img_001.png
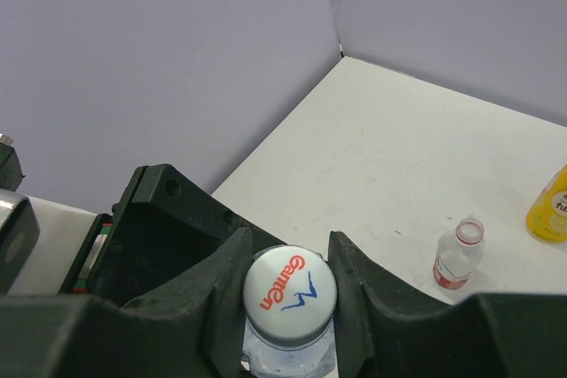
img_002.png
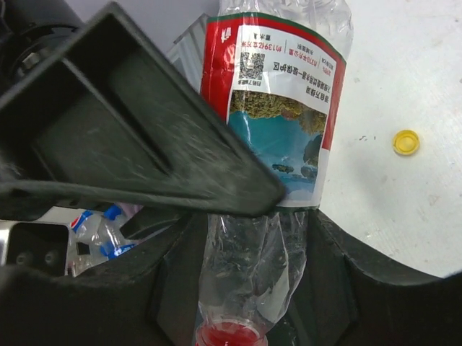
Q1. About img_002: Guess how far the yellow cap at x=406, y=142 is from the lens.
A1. 38.4 cm.

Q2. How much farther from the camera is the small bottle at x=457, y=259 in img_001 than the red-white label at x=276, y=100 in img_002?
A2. 35.3 cm.

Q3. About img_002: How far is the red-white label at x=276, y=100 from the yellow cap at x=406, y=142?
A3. 32.2 cm.

